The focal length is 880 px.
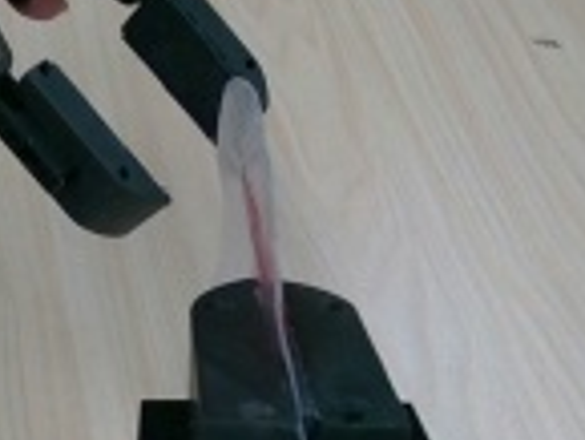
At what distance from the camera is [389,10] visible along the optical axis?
0.492m

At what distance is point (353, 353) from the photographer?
0.317ft

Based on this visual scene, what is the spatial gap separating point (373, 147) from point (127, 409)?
0.586 feet

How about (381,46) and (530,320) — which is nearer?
(530,320)

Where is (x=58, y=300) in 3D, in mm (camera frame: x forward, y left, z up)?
(357, 98, -34)

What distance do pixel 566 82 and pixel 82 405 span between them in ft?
0.973

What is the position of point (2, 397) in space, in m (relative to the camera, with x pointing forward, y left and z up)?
(0.327, 0.113, -0.069)

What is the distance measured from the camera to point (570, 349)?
1.226 feet

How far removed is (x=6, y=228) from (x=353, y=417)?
0.320 m

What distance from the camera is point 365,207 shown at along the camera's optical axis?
0.407 m

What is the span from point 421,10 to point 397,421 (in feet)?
1.430

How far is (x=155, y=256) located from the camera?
376mm

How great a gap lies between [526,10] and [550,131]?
0.293 feet

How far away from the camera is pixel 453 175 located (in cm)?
42.5

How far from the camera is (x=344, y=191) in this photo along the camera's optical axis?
412 millimetres

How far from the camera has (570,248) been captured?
0.406m

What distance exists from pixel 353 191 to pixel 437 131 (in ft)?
0.195

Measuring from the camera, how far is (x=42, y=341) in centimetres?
34.4

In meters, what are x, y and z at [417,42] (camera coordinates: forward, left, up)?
(0.480, -0.063, 0.092)
